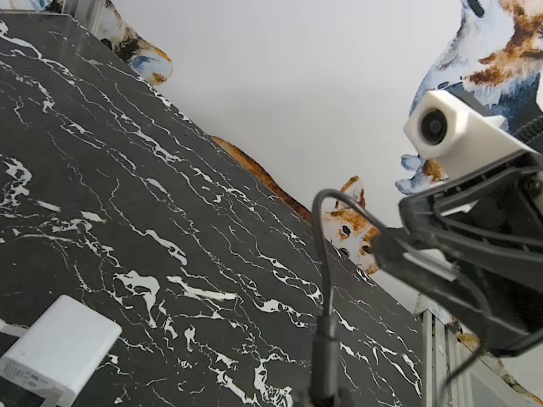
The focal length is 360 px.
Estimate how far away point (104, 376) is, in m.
0.269
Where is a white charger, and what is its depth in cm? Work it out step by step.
Pixel: (54, 356)
Edges: (29, 328), (86, 382)
Size in pixels = √((86 − 29)² + (382 − 328)²) = 79 px
Real size ≈ 5.0 cm
Distance = focal length × real size / size in pixels = 360 × 5.0 / 79 = 22.8 cm
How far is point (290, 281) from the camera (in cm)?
45.4
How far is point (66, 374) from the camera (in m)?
0.232
